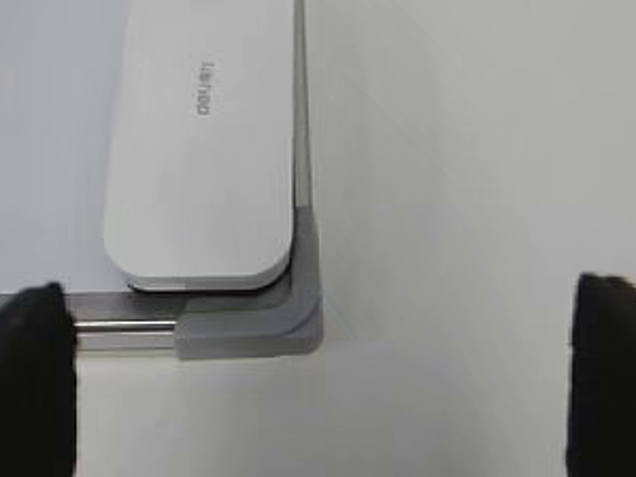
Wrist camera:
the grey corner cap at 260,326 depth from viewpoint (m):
0.328
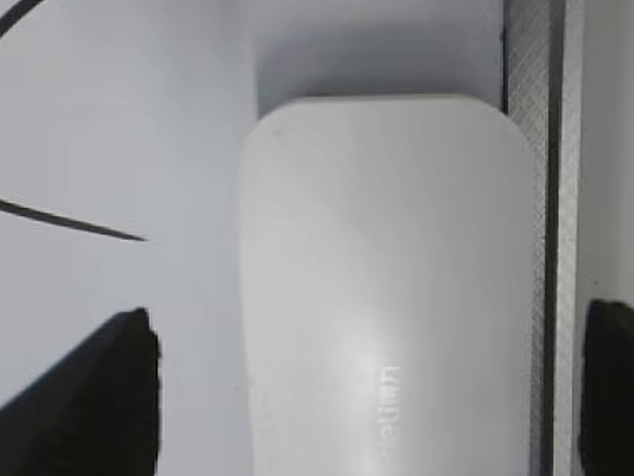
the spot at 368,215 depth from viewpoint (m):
0.170
